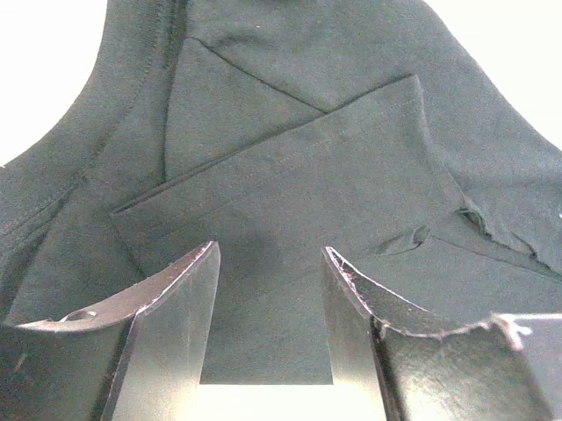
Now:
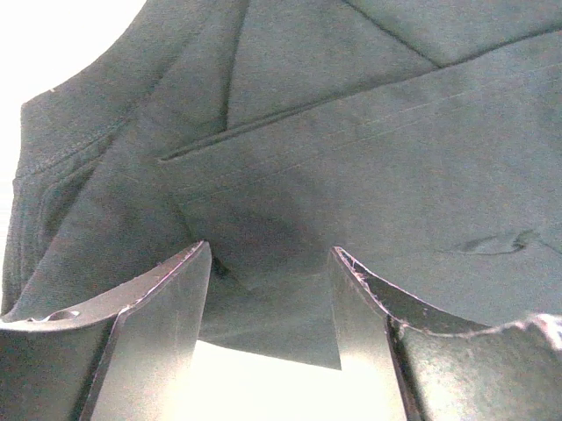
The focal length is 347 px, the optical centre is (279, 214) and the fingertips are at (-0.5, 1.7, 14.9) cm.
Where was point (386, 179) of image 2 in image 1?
[304, 204]
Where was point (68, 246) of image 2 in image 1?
[29, 307]
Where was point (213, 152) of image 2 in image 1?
[159, 200]
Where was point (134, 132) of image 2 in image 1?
[84, 194]
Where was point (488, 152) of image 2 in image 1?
[376, 171]
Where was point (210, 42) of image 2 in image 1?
[143, 113]
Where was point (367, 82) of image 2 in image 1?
[273, 130]
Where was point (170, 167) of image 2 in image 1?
[122, 218]
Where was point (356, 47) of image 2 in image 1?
[260, 105]
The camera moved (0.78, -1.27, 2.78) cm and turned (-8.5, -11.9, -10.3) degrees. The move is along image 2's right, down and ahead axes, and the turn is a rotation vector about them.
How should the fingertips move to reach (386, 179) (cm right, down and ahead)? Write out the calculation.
Same point in image 1: (304, 204)
Lens distortion: small
Corrected for the turn = (304, 204) rotated by (8.5, 11.9, 10.3) degrees = (386, 162)
Parallax in y = 162 - 179 = -17 px
Pixels from centre = 162 - 214 = -52 px
Depth = (focal length * move down - pixels from centre * move ahead) / parallax = (347 * (-1.27) - (-52) * 2.78) / (-17) = (-440.69 - (-144.56)) / (-17) = -296.13 / (-17) = 17.4 cm
Right of the camera = (x - centre x) * depth / focal length = (386 - 279) * 17.4 / 347 = 5.4 cm
Down from the camera = (y - centre y) * depth / focal length = (179 - 214) * 17.4 / 347 = -1.8 cm
Offset = (right, down, depth) - fingertips = (5.4, -1.8, 17.4) - (-0.5, 1.7, 14.9) = (5.9, -3.5, 2.5) cm
Between the fingers? no
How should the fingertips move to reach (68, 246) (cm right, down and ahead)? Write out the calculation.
Same point in image 1: (29, 307)
Lens distortion: small
Corrected for the turn = (29, 307) rotated by (8.5, 11.9, 10.3) degrees = (122, 212)
Parallax in x = 122 - 68 = 54 px
Pixels from centre = 122 - 279 = -157 px
Depth = (focal length * move right - pixels from centre * move ahead) / parallax = (347 * 0.78 - (-157) * 2.78) / 54 = (270.66 - (-436.46)) / 54 = 707.12 / 54 = 13.1 cm
Right of the camera = (x - centre x) * depth / focal length = (68 - 279) * 13.1 / 347 = -8.0 cm
Down from the camera = (y - centre y) * depth / focal length = (246 - 214) * 13.1 / 347 = 1.2 cm
Offset = (right, down, depth) - fingertips = (-8.0, 1.2, 13.1) - (-0.5, 1.7, 14.9) = (-7.5, -0.5, -1.8) cm
Between the fingers? no
